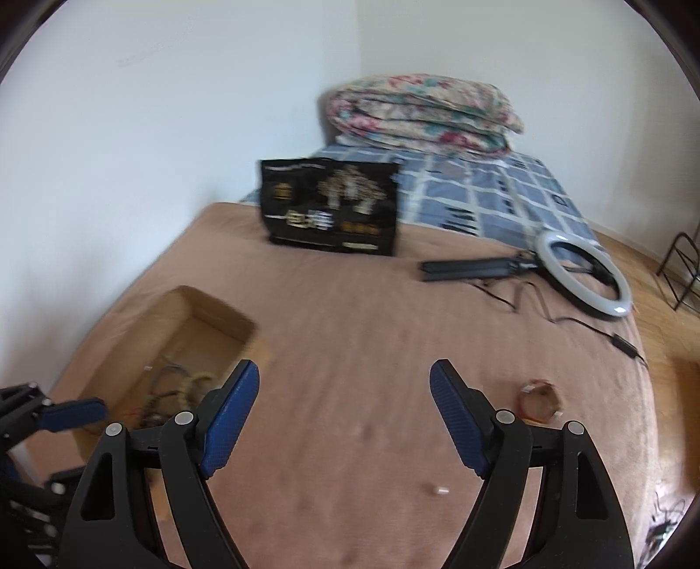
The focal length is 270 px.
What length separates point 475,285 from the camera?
0.377 m

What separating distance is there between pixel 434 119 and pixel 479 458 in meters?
1.048

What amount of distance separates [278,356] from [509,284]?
360 mm

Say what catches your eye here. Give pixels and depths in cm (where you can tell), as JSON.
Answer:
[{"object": "cardboard box", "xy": [210, 307], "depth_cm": 31.1}, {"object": "reddish-brown bracelet", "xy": [537, 401]}]

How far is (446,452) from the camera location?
21.6 cm

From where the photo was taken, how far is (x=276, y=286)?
0.398 m

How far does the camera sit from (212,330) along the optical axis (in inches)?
13.08

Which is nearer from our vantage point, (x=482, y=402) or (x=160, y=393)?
(x=482, y=402)

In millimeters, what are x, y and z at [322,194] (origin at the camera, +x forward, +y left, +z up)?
(400, 34, 150)

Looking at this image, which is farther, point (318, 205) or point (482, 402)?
point (318, 205)

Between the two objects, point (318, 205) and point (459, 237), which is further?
point (459, 237)

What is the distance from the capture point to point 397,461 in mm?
215

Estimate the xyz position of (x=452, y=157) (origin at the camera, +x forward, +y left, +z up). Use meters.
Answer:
(0.873, -0.410, 0.507)

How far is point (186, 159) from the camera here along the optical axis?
1.584 ft

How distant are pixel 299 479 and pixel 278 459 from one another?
3.0 centimetres

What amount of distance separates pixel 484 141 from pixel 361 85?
0.501 meters

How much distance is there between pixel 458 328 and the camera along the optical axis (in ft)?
1.065

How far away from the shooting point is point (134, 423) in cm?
22.9
